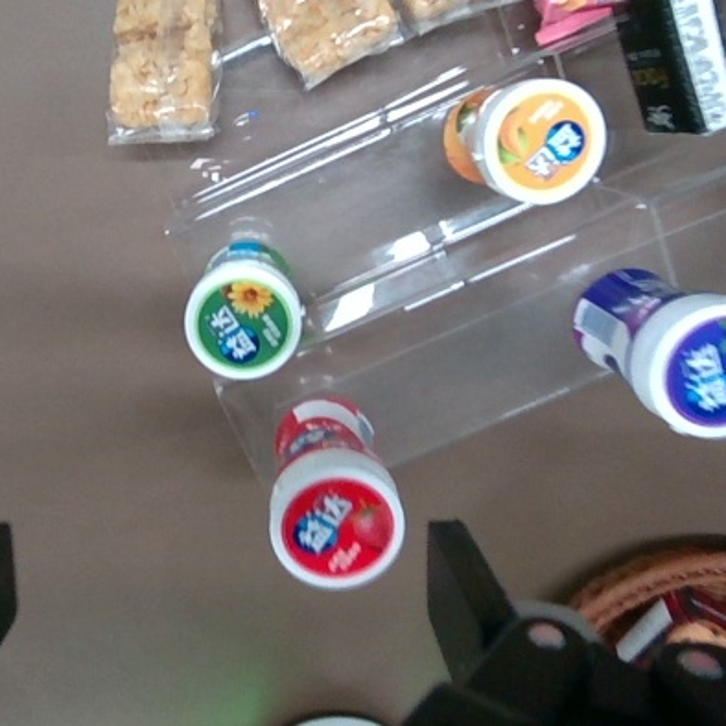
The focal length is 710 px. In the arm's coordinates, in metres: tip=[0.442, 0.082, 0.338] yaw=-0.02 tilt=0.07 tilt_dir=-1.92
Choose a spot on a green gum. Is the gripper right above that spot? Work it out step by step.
Green gum: at (247, 321)
Where the gripper would land: (261, 323)
Error right in the picture ≈ -0.007 m
Error up in the picture ≈ 0.002 m
Picture right, in the arm's axes = (cos(yaw), sin(yaw)) = (cos(-0.02), sin(-0.02)) = (1.000, -0.020)
Picture up, in the arm's axes = (-sin(yaw), cos(yaw)) = (0.020, 1.000)
Move = error right × picture right + error up × picture up = -0.007 × (1.000, -0.020) + 0.002 × (0.020, 1.000) = (-0.007, 0.002) m
Target = tip + move = (0.442, 0.082) + (-0.007, 0.002) = (0.435, 0.084) m
Distance to move = √((-0.007)² + 0.002²) = 0.007 m
Lined up (within 0.02 m)? 0.007 < 0.02, so yes
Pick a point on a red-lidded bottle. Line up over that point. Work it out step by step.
Red-lidded bottle: at (338, 515)
Where the gripper would land: (261, 323)
Error right in the picture ≈ 0.031 m
Error up in the picture ≈ -0.064 m
Picture right, in the arm's axes = (cos(yaw), sin(yaw)) = (cos(-0.02), sin(-0.02)) = (1.000, -0.020)
Picture up, in the arm's axes = (-sin(yaw), cos(yaw)) = (0.020, 1.000)
Move = error right × picture right + error up × picture up = 0.031 × (1.000, -0.020) + (-0.064) × (0.020, 1.000) = (0.030, -0.065) m
Target = tip + move = (0.442, 0.082) + (0.030, -0.065) = (0.472, 0.017) m
Distance to move = √(0.030² + (-0.065)²) = 0.072 m
Already lined up (within 0.02 m)? 0.072 ≥ 0.02, so no
